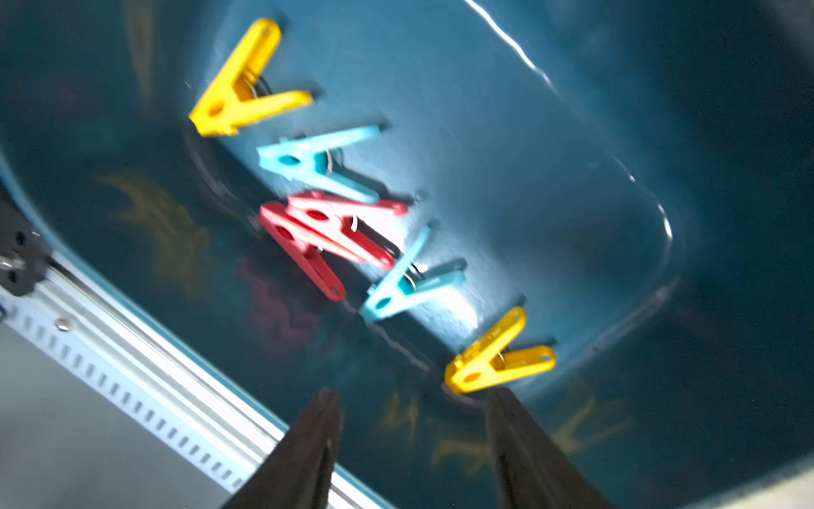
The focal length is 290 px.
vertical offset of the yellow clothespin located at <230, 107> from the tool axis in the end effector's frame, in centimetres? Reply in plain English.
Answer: The up/down move of the end effector in its own frame that lines it up with the yellow clothespin located at <230, 107> is 8cm up.
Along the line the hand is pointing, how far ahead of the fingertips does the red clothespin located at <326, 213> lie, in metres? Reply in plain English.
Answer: Along the gripper's pointing direction, the red clothespin located at <326, 213> lies ahead of the fingertips by 0.06m.
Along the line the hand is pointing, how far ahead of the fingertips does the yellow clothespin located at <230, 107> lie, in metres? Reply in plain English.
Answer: Along the gripper's pointing direction, the yellow clothespin located at <230, 107> lies ahead of the fingertips by 0.07m.
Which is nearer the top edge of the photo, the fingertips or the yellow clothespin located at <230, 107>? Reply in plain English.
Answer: The yellow clothespin located at <230, 107> is closer to the top edge than the fingertips.
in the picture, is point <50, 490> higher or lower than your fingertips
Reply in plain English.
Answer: Point <50, 490> is lower in the picture.
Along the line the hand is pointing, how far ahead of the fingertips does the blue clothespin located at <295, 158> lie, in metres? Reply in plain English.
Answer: Along the gripper's pointing direction, the blue clothespin located at <295, 158> lies ahead of the fingertips by 0.07m.
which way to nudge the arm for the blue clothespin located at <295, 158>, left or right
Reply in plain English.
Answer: For alignment with the blue clothespin located at <295, 158>, the direction of travel is left.
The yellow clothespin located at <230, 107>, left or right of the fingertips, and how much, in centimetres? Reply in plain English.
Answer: With respect to the gripper tips, the lateral displacement of the yellow clothespin located at <230, 107> is 8cm left.
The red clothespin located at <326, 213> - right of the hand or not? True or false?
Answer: False
